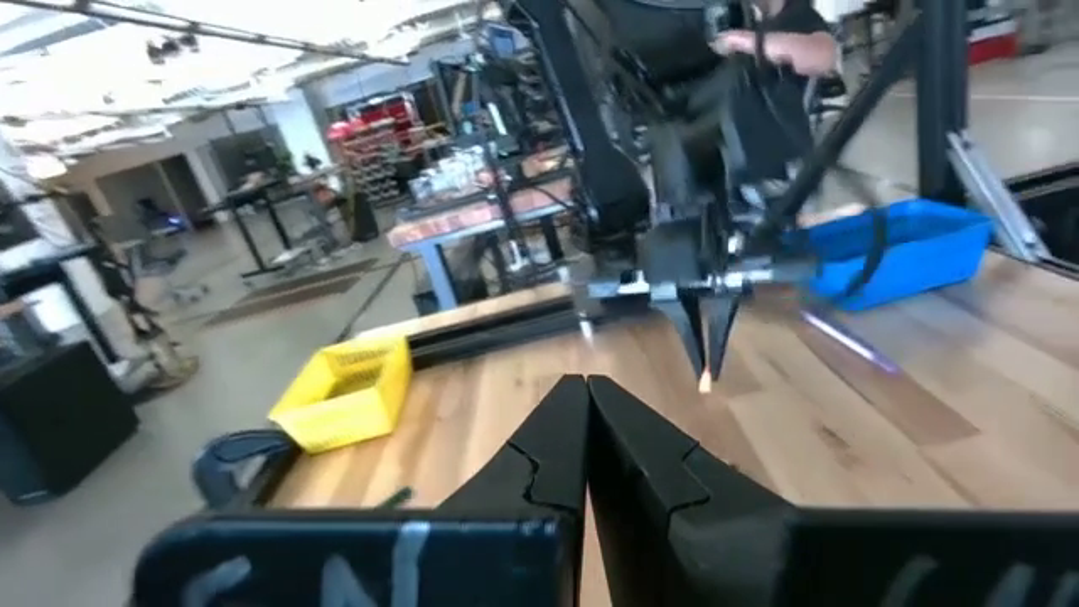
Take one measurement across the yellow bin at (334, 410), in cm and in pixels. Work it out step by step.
Physical size ~ 15.1 cm
Opposite edges: (268, 415), (411, 375)
Size in pixels = sqrt((411 - 268)**2 + (415 - 375)**2) = 148 px
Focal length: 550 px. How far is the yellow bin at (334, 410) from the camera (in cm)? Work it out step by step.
Depth = focal length * physical size / size in pixels = 550 * 15.1 / 148 = 56.1 cm
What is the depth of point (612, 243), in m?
0.615
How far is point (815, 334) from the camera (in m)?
0.498
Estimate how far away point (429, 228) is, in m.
1.677
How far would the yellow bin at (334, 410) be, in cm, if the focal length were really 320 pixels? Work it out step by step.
Depth = focal length * physical size / size in pixels = 320 * 15.1 / 148 = 32.6 cm
